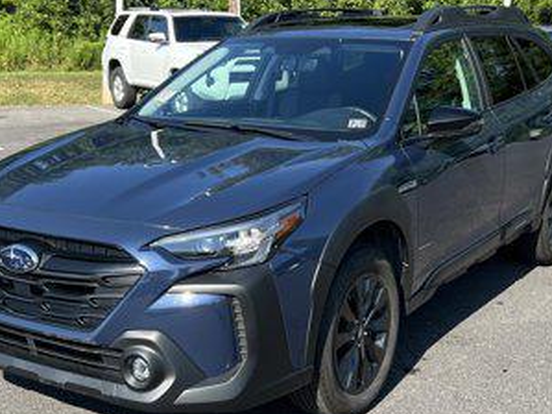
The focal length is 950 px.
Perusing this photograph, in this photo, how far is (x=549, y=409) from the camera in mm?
4174

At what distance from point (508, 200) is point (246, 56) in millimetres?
1724

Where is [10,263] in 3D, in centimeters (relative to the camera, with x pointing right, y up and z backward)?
(-99, -21, -353)

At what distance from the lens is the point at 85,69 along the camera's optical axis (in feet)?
85.7

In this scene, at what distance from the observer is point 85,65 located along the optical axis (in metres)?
26.2

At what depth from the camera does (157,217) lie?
3.42 m

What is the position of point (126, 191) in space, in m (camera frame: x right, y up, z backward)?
(-0.57, 0.06, -3.64)

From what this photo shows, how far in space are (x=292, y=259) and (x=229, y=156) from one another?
2.40 feet

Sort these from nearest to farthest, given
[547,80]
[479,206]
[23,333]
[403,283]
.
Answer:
[23,333] < [403,283] < [479,206] < [547,80]

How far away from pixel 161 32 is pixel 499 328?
12.5 metres

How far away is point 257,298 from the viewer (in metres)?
3.34

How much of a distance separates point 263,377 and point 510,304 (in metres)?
2.67

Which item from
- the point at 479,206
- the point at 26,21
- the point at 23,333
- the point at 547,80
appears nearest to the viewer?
the point at 23,333

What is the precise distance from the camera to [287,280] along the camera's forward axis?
11.3 feet

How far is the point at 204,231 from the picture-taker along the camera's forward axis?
3.36 meters

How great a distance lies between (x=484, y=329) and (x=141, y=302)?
8.16ft

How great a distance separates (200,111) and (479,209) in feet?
5.11

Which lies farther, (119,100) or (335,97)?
(119,100)

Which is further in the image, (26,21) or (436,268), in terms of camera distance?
(26,21)

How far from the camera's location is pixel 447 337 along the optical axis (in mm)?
5058

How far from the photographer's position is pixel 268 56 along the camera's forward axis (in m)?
5.01

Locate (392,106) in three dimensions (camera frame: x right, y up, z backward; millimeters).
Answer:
(541, 469, -4416)

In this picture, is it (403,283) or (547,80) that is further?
(547,80)
